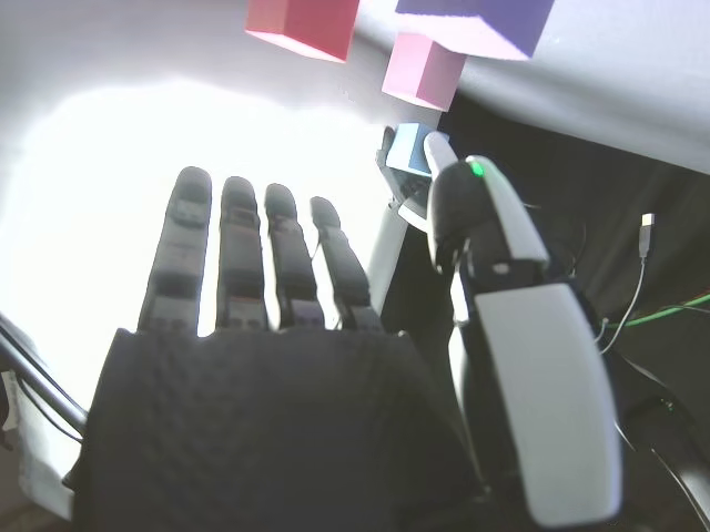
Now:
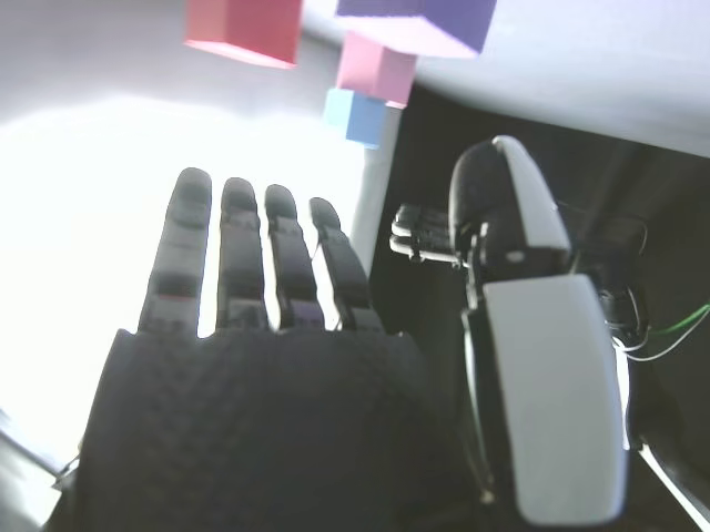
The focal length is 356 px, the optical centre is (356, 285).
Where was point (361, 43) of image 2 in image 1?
[409, 46]
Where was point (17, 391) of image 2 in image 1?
[48, 350]
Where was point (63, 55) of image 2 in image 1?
[127, 37]
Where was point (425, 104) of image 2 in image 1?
[464, 113]
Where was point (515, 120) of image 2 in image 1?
[550, 133]
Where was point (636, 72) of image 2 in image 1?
[683, 93]
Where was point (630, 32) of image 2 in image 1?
[680, 51]
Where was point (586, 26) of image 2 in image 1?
[636, 41]
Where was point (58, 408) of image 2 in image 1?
[83, 370]
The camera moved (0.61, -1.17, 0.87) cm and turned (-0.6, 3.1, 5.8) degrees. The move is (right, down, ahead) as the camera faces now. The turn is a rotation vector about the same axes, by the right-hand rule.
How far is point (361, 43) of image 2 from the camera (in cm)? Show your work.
In image 1: (409, 46)
Lens distortion: too large to triangulate
Depth by eye ≈ 40.1 cm
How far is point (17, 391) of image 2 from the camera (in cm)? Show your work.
In image 1: (48, 350)
Lens distortion: too large to triangulate
Depth by eye ≈ 45.2 cm
